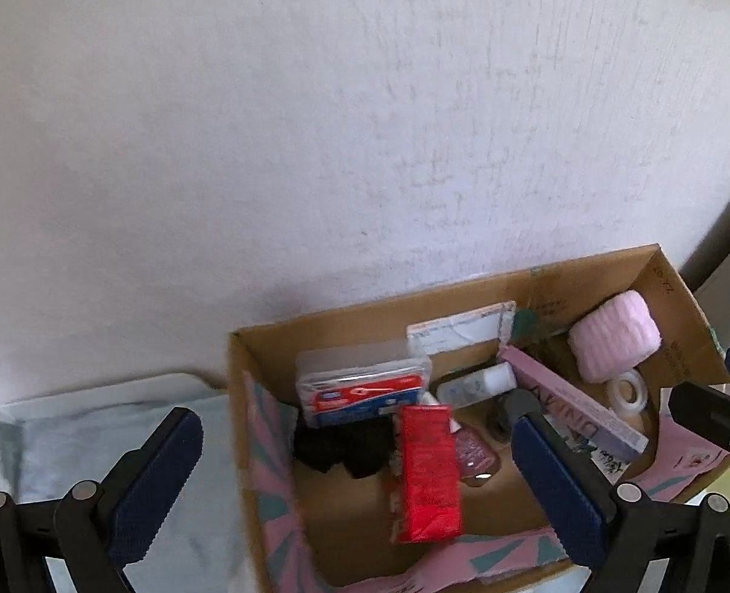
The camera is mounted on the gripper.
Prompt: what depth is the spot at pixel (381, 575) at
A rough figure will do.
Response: 0.19 meters.

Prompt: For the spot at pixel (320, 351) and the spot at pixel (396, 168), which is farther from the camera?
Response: The spot at pixel (320, 351).

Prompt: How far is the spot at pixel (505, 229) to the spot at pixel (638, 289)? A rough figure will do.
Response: 0.13 meters.

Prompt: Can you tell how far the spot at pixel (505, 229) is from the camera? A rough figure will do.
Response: 0.19 meters.

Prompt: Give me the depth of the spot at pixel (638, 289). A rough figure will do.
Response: 0.22 meters.

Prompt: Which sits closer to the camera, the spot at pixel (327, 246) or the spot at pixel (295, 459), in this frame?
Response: The spot at pixel (327, 246).

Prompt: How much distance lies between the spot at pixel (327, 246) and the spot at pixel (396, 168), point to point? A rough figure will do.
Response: 0.06 meters.

